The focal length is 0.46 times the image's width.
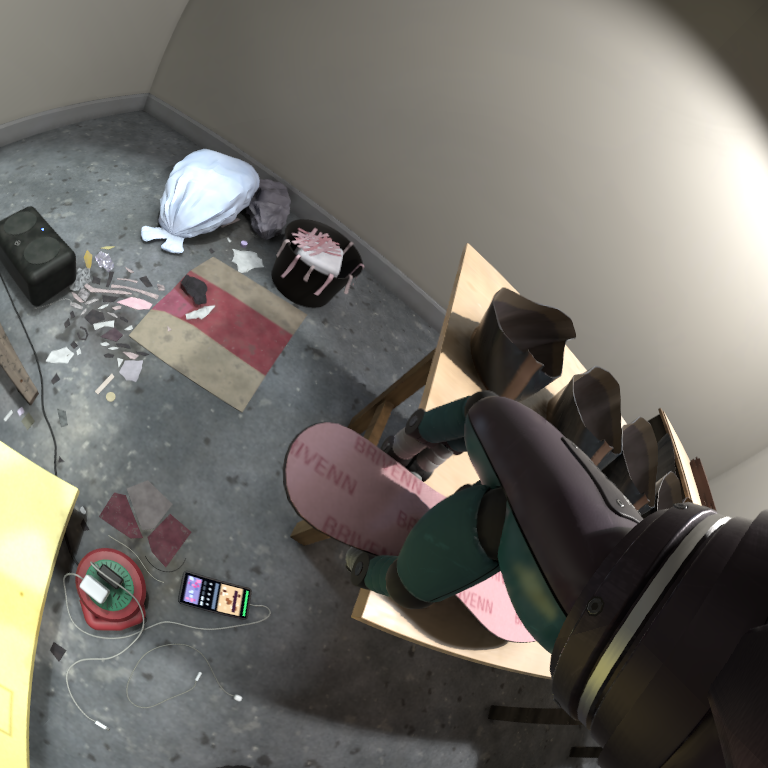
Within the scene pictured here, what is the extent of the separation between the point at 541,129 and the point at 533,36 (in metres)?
0.357

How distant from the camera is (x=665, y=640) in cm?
3.2

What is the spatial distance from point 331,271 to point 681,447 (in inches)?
54.38

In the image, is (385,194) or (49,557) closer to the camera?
(49,557)

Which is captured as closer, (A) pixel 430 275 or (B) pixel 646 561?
(B) pixel 646 561

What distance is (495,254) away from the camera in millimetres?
1233

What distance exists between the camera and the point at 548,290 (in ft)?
4.092

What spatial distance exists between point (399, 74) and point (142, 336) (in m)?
1.177

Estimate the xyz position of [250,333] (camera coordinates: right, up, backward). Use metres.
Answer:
(-0.368, 0.139, -0.911)

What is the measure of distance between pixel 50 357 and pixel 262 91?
1.267m

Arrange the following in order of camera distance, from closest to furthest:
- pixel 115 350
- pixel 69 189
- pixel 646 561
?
1. pixel 646 561
2. pixel 115 350
3. pixel 69 189

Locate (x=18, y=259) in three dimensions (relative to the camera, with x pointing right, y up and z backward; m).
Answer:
(-0.840, 0.286, -0.449)

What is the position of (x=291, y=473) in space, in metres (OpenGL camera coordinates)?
(-0.040, -0.038, -0.144)

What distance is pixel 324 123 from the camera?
1.076 meters

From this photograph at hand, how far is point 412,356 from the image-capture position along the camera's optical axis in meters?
1.308

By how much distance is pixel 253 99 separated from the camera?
1.050 meters

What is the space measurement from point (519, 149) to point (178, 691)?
1704 mm

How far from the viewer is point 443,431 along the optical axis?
0.157 metres

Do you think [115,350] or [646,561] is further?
[115,350]

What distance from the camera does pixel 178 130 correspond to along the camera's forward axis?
3.870 feet

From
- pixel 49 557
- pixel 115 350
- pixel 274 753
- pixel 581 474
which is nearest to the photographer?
pixel 581 474

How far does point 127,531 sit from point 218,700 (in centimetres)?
36.9

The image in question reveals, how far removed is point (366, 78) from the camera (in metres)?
0.925
